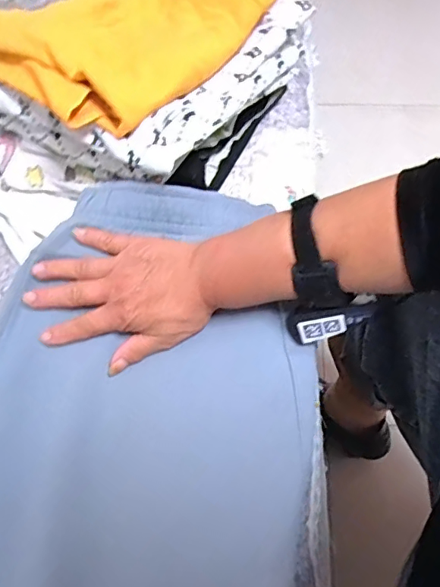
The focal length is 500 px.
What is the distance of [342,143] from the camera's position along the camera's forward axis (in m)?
1.141

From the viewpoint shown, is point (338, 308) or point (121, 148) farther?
point (121, 148)

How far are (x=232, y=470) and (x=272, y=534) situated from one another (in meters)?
0.060

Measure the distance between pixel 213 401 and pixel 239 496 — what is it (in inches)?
3.27

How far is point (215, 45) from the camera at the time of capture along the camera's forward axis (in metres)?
0.498

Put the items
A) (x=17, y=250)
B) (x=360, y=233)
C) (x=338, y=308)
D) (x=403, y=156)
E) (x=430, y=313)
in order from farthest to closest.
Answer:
(x=403, y=156), (x=17, y=250), (x=430, y=313), (x=338, y=308), (x=360, y=233)

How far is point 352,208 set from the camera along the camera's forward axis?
35.6 cm

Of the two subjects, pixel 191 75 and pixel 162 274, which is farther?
pixel 191 75

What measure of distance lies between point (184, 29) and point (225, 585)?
509mm

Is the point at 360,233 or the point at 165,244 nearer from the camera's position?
the point at 360,233

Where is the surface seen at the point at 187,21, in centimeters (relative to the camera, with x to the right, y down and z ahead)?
(-3.3, -27.1, 51.4)

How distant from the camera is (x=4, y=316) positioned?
447 millimetres

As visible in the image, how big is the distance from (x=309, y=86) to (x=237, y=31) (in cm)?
19.2

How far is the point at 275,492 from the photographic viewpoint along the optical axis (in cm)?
41.3

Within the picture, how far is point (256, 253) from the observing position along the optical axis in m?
0.385

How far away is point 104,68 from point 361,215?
27.7cm

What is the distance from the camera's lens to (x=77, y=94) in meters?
0.450

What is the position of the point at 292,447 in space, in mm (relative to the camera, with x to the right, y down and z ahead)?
(63, 134, 422)

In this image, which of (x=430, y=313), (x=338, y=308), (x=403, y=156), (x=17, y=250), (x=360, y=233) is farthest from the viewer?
(x=403, y=156)

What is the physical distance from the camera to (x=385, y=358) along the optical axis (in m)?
0.488

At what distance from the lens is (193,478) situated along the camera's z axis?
1.358 ft

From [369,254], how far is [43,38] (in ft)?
1.145

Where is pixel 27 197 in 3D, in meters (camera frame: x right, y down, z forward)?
(-0.203, -0.100, 0.538)
